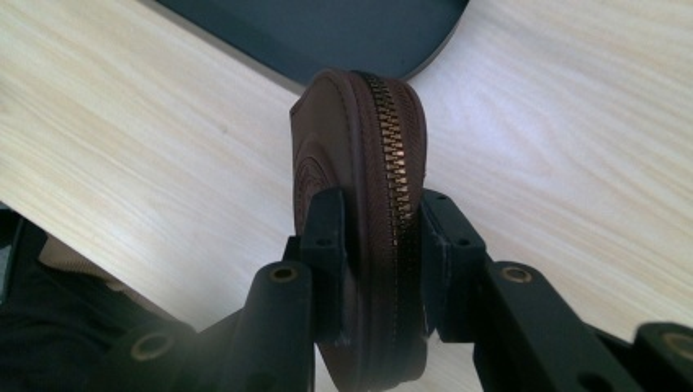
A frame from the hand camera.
sensor-to-spot at 437,167 distance (centimeters) = 24
extra camera distance the spot at 558,213 compared to the brown zippered pouch at pixel 371,155 (centimeters) = 13
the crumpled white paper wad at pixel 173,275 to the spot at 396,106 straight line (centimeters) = not in frame
